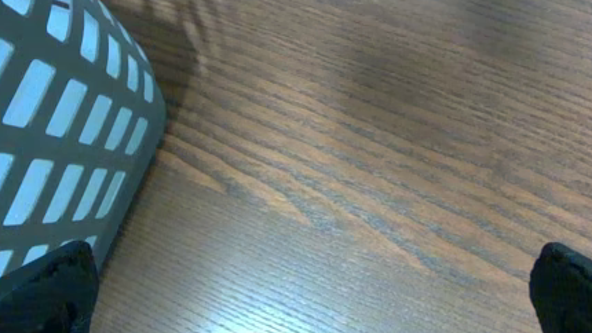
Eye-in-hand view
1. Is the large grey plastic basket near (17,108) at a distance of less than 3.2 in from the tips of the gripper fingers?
nope
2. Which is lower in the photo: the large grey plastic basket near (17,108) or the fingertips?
the fingertips
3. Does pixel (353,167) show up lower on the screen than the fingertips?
nope
